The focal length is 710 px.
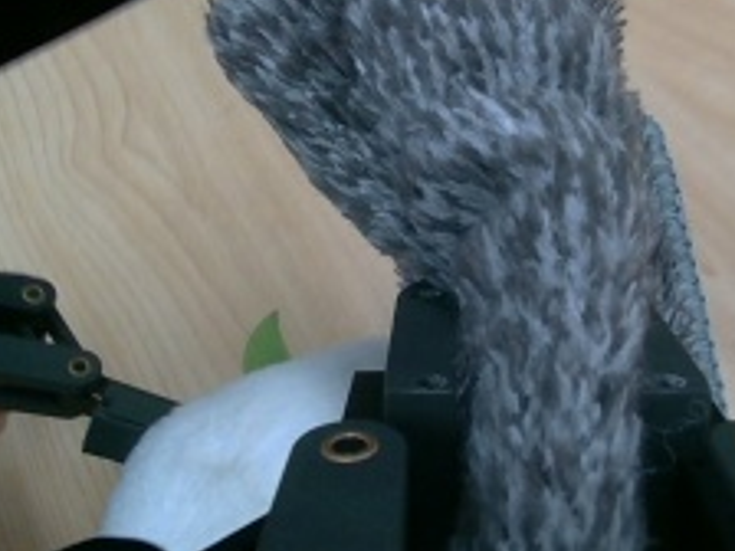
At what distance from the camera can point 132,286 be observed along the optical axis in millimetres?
306

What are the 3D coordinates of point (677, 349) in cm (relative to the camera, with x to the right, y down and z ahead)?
(3.9, 0.9, 8.5)

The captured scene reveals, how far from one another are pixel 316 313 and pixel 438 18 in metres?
0.196

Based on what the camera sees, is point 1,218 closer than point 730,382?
No

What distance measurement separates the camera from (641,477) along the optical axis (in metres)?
0.074

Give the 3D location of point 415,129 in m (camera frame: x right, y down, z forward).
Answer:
(0.006, -0.018, 0.090)

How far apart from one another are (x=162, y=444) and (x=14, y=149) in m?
0.266

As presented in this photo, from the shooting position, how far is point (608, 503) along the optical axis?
0.070 meters

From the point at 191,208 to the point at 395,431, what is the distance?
0.852 feet

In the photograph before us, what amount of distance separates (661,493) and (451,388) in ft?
0.086

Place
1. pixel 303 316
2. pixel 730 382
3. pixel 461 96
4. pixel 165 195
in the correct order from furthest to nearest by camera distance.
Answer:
pixel 165 195 → pixel 303 316 → pixel 730 382 → pixel 461 96

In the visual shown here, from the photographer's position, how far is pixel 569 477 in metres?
0.071

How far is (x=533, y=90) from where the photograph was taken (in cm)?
8.5

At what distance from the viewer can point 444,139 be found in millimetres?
87

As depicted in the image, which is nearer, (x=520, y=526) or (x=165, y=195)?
(x=520, y=526)

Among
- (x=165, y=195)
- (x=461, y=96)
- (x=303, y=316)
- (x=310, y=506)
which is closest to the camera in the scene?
(x=310, y=506)

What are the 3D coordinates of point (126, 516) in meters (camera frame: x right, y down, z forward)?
(-0.045, 0.045, 0.138)

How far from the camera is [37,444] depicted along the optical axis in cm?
28.0

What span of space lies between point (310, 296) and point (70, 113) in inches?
6.74

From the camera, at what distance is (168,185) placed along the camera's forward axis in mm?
330

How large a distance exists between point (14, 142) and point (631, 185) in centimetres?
35.1

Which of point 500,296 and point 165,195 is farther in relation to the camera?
point 165,195

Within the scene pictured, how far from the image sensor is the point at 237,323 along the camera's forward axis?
0.286 meters
